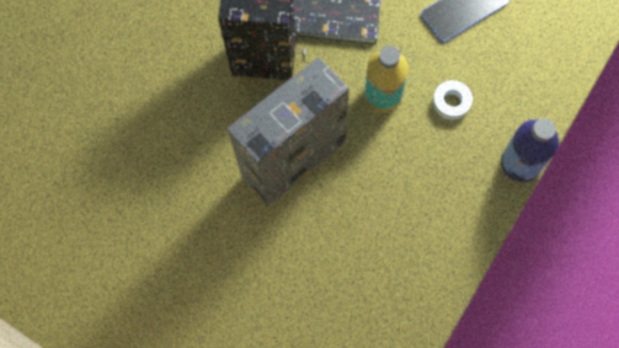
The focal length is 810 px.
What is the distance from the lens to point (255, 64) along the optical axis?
1256 mm

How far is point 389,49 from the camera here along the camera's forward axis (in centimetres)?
116.1

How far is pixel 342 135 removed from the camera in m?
1.223

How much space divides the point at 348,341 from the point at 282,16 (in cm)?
46.9

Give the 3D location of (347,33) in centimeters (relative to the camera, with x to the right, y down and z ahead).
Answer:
(6.2, -22.6, 130.6)

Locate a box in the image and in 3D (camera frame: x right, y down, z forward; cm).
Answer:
(257, 28), at (-7.3, -20.5, 114.6)

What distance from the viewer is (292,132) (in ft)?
3.459

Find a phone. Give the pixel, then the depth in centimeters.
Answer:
(464, 7), 132.8 centimeters

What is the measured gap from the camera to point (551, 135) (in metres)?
1.108

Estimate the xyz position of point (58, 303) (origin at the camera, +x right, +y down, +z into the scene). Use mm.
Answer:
(-362, 186, 1192)

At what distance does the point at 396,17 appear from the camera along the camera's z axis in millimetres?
1333

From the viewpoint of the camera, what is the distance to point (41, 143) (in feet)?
4.173

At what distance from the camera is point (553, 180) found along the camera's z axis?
205.9 cm
